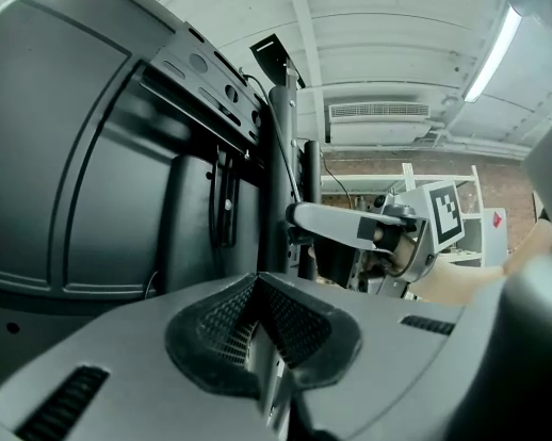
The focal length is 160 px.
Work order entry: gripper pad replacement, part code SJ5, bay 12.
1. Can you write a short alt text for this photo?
A wide-angle view past dark, textured gripper fingers towards black panels and posts, with a white air conditioner and a bright strip light above.
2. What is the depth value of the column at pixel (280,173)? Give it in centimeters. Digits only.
24.3
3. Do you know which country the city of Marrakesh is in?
Marrakesh is in Morocco.
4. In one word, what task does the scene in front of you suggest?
Unclear
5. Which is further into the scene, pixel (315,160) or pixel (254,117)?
pixel (315,160)
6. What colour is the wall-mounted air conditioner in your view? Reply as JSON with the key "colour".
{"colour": "white"}
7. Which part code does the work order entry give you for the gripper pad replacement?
The part code given is SJ5.
